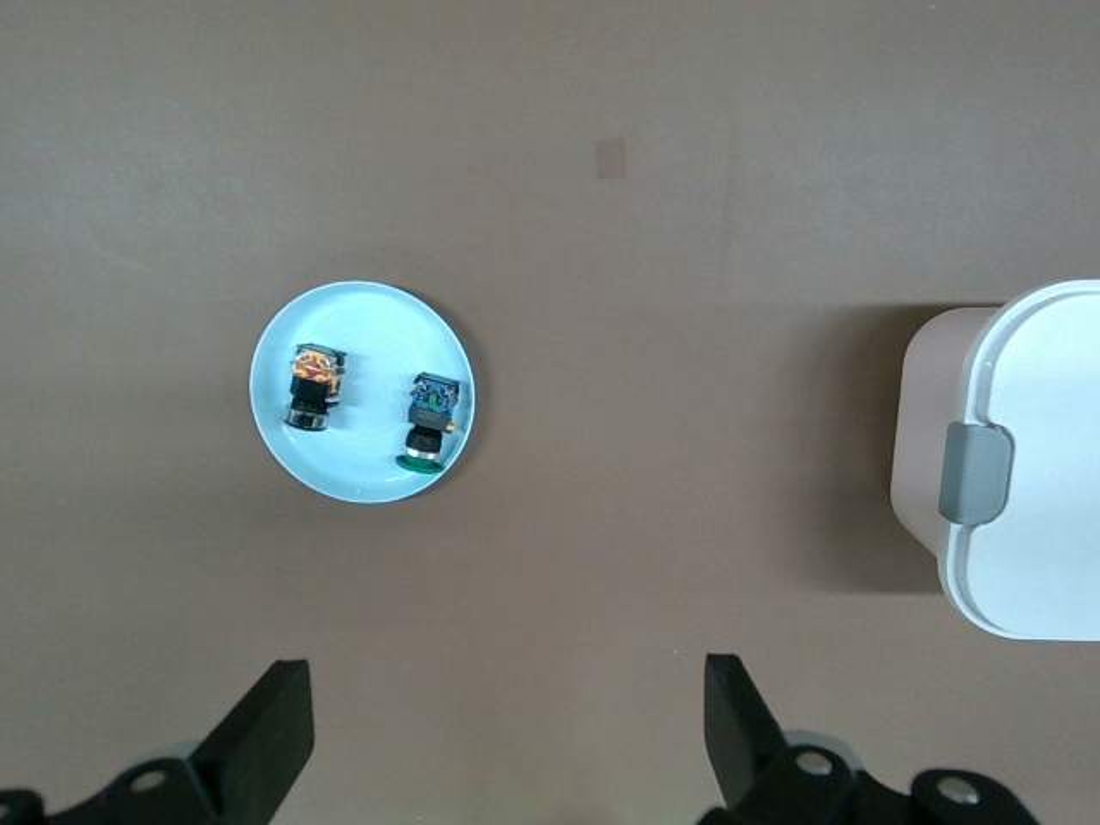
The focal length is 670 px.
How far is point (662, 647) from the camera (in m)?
0.609
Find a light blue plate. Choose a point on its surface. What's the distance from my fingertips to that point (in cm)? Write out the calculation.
Where the fingertips would meet: pixel (513, 671), depth ≈ 16.4 cm
Light blue plate: pixel (396, 339), depth ≈ 55.2 cm
Forward = object depth − fingertip depth = 55.2 − 16.4 = 38.8 cm
Right of the fingertips ≈ -12.2 cm
Down from the fingertips ≈ -12.9 cm
Distance = √(forward² + right² + down²) = √(38.8² + (-12.2)² + (-12.9)²) = 42.7 cm
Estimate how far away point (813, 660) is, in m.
0.611
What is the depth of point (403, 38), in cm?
50.5
